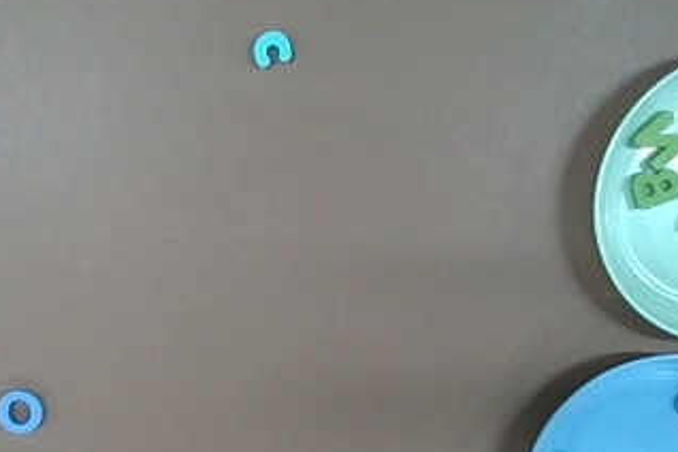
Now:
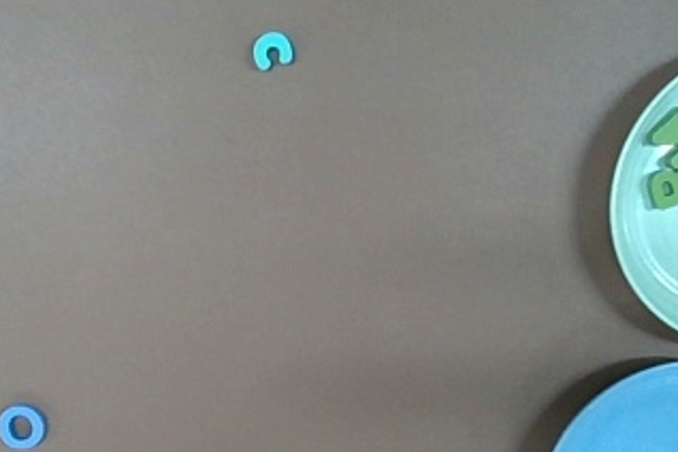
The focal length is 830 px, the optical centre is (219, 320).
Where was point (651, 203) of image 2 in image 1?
[633, 203]
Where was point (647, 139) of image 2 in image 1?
[629, 142]
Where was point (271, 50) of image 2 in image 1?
[271, 48]
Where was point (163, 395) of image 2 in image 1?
[160, 383]
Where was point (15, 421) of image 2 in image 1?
[14, 405]
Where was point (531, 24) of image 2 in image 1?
[522, 29]
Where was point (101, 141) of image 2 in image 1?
[104, 134]
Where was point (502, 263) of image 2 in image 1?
[490, 259]
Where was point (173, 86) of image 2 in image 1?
[176, 81]
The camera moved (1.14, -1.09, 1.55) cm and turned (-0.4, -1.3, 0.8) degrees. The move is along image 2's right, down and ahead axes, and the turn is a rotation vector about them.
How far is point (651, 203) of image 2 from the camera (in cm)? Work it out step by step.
In image 1: (633, 203)
Lens distortion: small
Without the rotation = (633, 203) rotated by (0.4, 1.3, -0.8) degrees = (655, 190)
Parallax in y = 190 - 203 = -13 px
Pixels from centre = 190 - 320 = -130 px
Depth = (focal length × move down - pixels from centre × move ahead) / parallax = (830 × (-1.09) - (-130) × 1.55) / (-13) = (-904.7 - (-201.5)) / (-13) = -703.2 / (-13) = 54.1 cm
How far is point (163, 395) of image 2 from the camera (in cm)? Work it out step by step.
In image 1: (160, 383)
Lens distortion: small
Without the rotation = (160, 383) rotated by (0.4, 1.3, -0.8) degrees = (180, 378)
Parallax in x = 180 - 163 = 17 px
Pixels from centre = 180 - 219 = -39 px
Depth = (focal length × move right - pixels from centre × move ahead) / parallax = (830 × 1.14 - (-39) × 1.55) / 17 = (946.2 - (-60.45)) / 17 = 1006.65 / 17 = 59.2 cm
